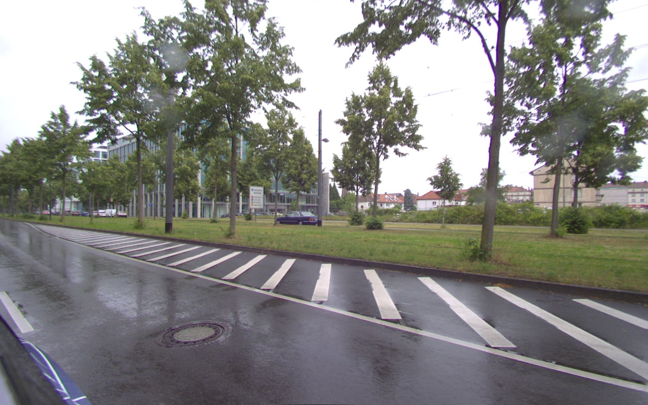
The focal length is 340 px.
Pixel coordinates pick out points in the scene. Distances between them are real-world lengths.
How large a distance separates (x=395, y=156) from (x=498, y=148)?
1435 cm

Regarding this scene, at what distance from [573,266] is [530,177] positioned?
7363 cm

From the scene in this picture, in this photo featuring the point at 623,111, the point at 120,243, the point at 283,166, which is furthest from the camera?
the point at 283,166

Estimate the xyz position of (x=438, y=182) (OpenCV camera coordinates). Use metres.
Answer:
(11.29, -1.71, 31.87)

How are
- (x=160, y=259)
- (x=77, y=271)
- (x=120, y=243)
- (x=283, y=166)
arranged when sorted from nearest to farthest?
1. (x=77, y=271)
2. (x=160, y=259)
3. (x=120, y=243)
4. (x=283, y=166)

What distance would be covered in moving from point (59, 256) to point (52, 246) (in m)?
4.54

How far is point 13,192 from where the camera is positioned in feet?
188

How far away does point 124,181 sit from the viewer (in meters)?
54.7

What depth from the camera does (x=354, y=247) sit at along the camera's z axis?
1162cm

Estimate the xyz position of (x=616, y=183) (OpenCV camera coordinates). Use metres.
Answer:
(20.87, -1.21, 23.59)

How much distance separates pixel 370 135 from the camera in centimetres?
2268

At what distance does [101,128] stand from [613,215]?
42.2 metres

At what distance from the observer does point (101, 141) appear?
67.3 feet

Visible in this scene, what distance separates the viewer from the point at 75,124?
34479 millimetres

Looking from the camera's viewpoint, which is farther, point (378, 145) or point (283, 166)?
point (283, 166)

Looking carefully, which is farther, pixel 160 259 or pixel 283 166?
pixel 283 166

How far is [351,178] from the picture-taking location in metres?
37.6

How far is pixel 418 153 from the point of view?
2293 centimetres

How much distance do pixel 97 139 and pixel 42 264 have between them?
525 inches

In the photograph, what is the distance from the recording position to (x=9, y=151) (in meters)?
53.4

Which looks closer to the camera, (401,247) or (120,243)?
(401,247)

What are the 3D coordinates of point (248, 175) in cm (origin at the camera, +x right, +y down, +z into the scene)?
(-1043, -373, 4998)

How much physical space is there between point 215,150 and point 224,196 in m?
24.8
